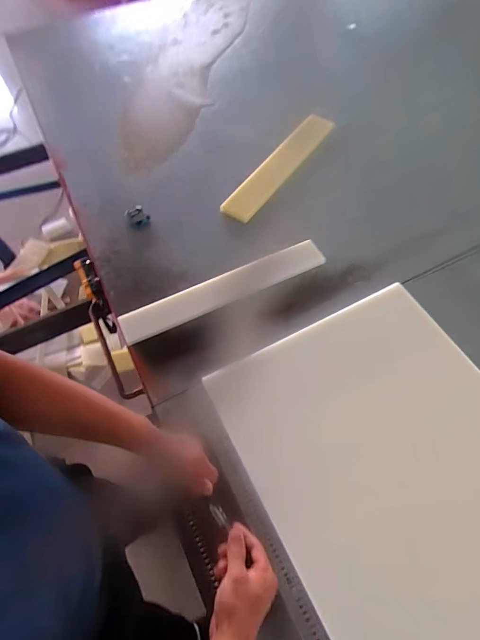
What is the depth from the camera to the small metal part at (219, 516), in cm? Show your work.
Edges: (210, 503), (229, 531)
Real span across the line of sight ≈ 5.0 cm
Span in pixels = √((229 - 210)² + (531 - 503)²) = 34 px
Focal length ≈ 360 px
Depth = focal length × real span / span in pixels = 360 × 5.0 / 34 = 52.9 cm
